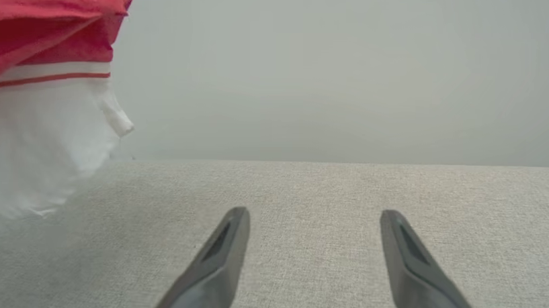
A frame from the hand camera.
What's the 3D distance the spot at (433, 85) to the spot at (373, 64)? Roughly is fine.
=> Around 108 mm, point to point.
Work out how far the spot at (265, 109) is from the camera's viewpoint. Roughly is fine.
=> About 674 mm.
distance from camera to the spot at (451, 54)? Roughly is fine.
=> That's 528 mm.
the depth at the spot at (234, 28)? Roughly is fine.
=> The camera is 622 mm from the spot at (234, 28).
